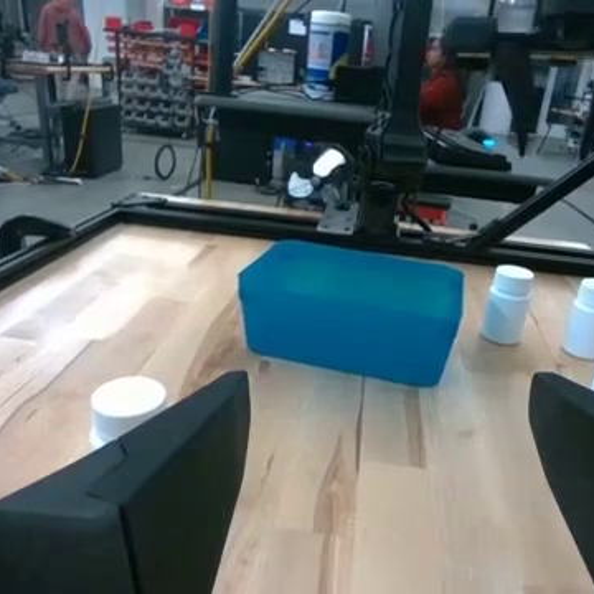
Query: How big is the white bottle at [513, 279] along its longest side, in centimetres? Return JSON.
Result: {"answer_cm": 8.2}
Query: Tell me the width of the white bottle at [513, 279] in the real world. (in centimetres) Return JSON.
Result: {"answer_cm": 4.1}
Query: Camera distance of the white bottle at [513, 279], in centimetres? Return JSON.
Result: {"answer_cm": 53.3}
